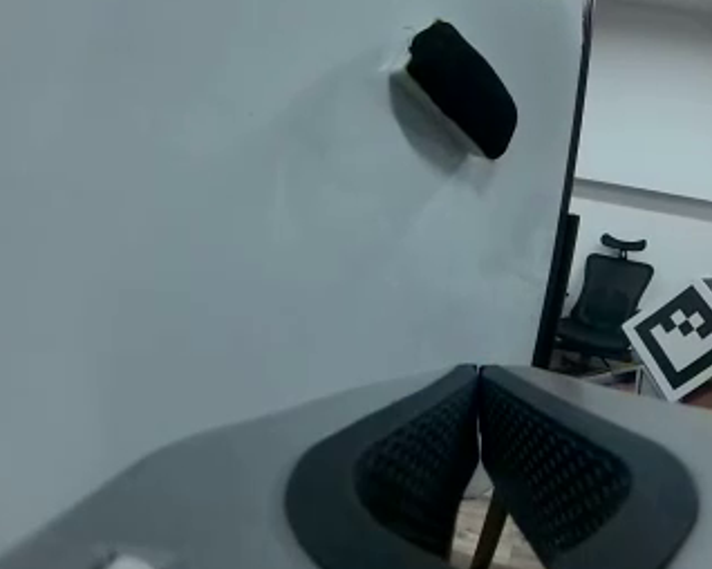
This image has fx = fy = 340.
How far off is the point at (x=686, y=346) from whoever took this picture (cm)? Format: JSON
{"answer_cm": 15.1}
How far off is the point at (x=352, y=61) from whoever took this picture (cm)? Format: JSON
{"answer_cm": 19.4}
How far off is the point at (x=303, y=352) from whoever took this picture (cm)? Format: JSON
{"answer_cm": 24.8}
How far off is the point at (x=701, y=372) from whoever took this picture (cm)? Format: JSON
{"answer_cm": 14.0}
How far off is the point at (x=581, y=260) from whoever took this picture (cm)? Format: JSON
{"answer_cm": 230.1}
